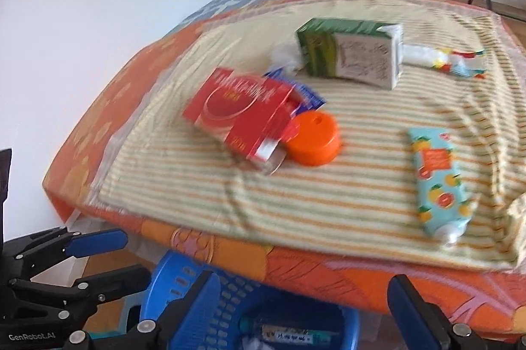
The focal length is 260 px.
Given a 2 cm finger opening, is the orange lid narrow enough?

no

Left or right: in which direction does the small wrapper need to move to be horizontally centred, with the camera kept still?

left

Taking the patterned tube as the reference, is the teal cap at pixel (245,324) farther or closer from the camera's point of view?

farther

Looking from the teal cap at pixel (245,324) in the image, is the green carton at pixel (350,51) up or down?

up

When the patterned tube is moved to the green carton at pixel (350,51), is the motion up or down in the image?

up

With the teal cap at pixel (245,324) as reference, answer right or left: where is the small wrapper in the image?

right

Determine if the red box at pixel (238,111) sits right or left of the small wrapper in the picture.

left

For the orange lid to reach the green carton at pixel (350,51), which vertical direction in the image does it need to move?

up

